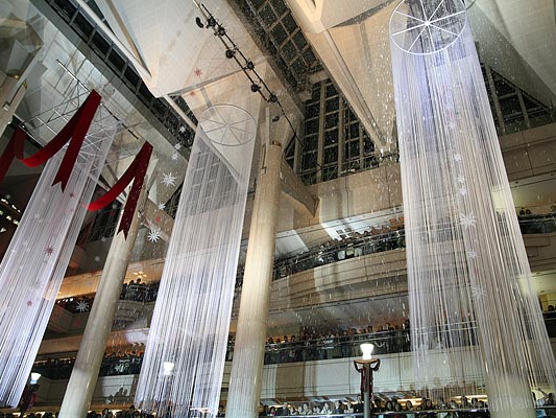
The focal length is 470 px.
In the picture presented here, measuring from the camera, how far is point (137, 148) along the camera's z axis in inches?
642

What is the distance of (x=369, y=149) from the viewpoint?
1926 cm

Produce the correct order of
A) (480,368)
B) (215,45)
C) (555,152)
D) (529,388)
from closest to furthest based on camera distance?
1. (529,388)
2. (480,368)
3. (215,45)
4. (555,152)

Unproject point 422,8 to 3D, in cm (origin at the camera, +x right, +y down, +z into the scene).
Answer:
(310, -427, 1002)

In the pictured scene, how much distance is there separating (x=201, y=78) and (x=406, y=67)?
5510mm

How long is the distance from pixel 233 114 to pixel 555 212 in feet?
30.0

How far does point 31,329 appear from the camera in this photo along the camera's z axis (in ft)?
36.1

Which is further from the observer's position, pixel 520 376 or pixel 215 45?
pixel 215 45

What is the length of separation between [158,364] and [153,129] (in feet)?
31.2

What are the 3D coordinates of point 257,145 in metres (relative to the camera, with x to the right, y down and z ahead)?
(-0.66, -2.00, 14.78)

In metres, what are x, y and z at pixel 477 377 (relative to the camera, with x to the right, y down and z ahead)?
(3.86, 3.26, 9.09)

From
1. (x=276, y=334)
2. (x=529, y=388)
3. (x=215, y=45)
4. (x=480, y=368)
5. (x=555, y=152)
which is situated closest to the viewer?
(x=529, y=388)

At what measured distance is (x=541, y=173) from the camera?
15276mm

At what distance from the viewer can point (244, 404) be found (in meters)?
10.1

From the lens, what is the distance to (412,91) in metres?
10.1

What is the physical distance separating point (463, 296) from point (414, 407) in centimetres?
489

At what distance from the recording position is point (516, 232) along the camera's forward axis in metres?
7.87

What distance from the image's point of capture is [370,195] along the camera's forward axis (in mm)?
17239

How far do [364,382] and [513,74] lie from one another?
14.3 m

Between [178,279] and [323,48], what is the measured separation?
673cm

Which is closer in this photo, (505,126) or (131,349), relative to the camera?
(505,126)

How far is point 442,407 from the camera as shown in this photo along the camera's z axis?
9409 millimetres

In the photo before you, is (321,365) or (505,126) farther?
(505,126)
